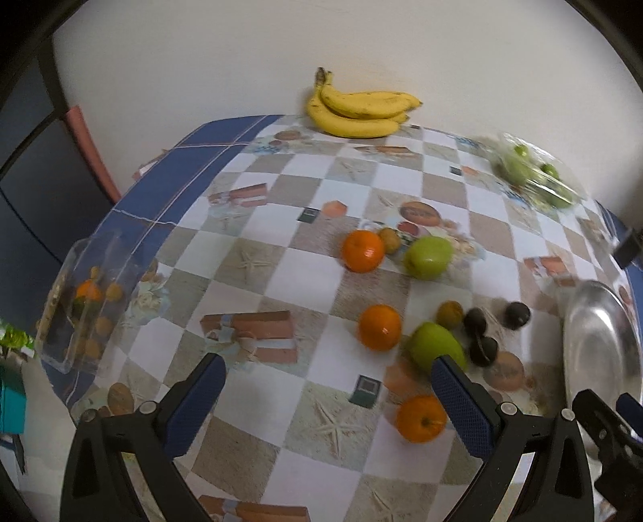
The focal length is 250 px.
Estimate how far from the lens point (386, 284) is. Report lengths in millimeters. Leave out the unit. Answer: 233
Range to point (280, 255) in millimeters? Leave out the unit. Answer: 259
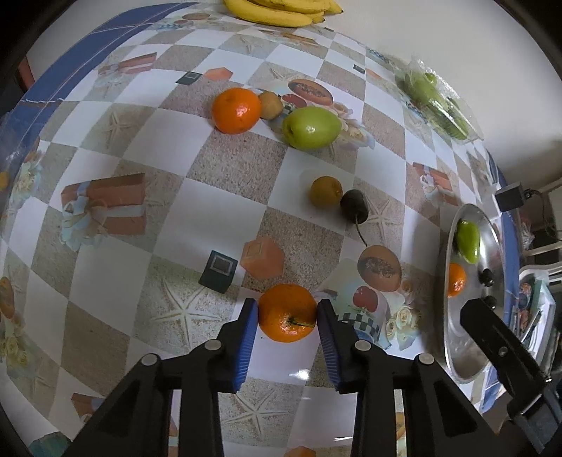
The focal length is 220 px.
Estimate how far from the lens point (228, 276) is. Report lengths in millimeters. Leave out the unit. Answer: 141
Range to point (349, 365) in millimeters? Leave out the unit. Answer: 70
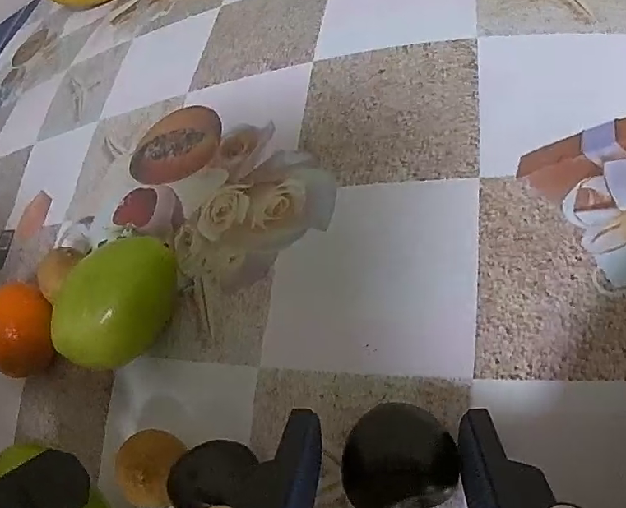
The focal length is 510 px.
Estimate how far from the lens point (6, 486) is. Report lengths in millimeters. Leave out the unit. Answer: 101
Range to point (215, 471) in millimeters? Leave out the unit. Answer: 127
